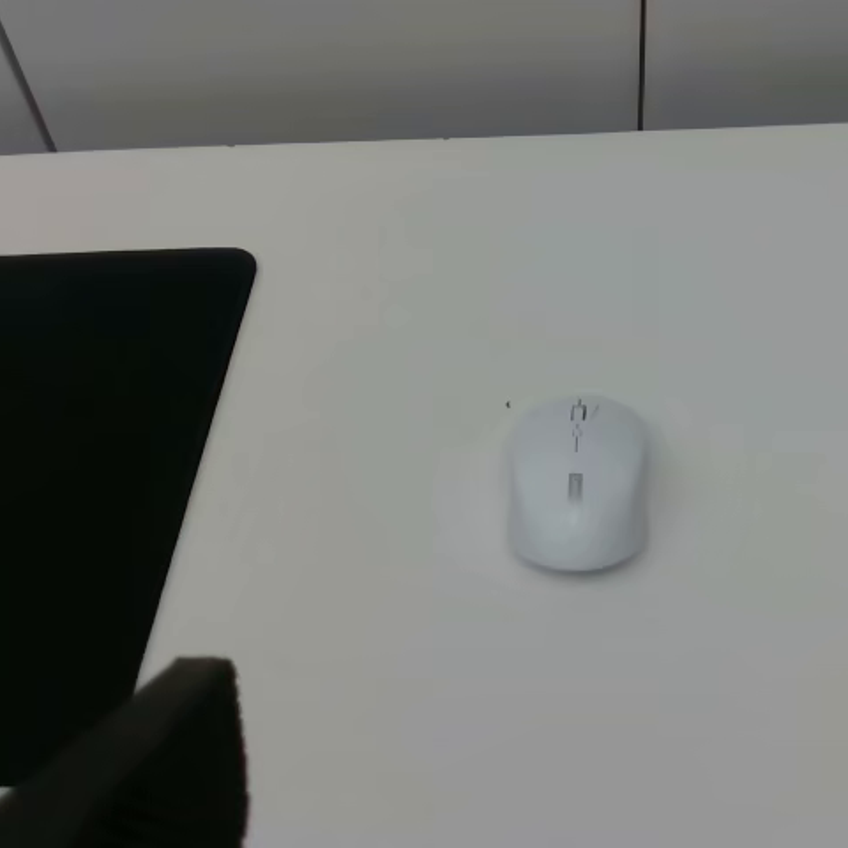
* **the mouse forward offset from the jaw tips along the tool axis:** 33 centimetres
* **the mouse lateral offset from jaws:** right: 2 centimetres
